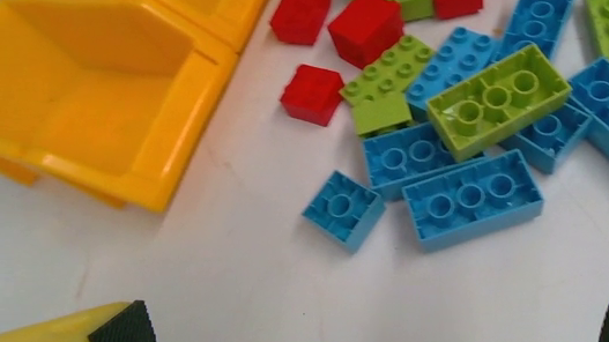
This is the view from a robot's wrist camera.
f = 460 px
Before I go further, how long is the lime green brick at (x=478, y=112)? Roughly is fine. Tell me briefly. 66 mm or so.
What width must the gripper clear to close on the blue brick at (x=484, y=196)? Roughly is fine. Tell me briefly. About 35 mm, judging by the image.
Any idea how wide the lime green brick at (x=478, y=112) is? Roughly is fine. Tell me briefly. 35 mm, roughly.
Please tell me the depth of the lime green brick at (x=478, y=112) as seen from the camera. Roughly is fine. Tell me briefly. 227 mm.
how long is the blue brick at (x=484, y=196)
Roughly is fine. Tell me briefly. Looks like 63 mm.
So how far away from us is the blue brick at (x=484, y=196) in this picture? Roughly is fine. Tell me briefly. Around 236 mm.
